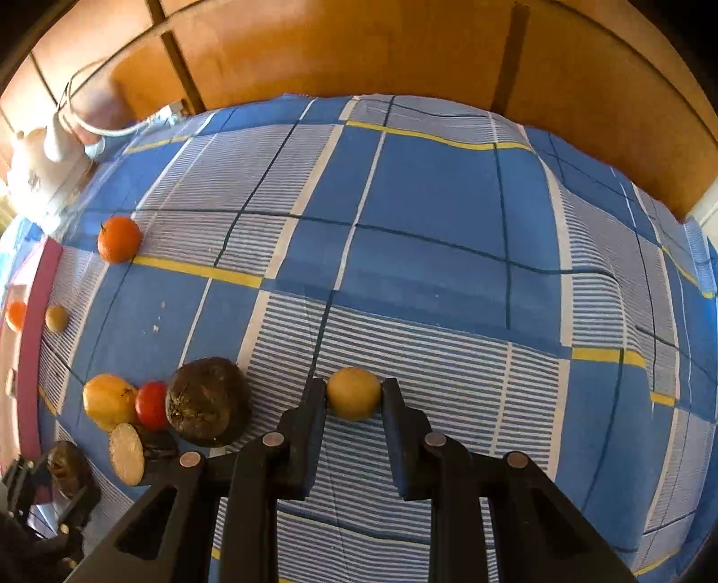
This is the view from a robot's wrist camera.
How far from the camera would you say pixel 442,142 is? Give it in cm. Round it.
It's 18 centimetres away.
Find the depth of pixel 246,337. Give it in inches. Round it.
It's about 5 inches away.
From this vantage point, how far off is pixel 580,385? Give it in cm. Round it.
11 centimetres from the camera.
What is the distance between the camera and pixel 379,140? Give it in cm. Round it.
Looks like 19 centimetres.
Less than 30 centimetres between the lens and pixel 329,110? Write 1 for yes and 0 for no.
1
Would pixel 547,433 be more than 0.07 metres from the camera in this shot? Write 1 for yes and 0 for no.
1
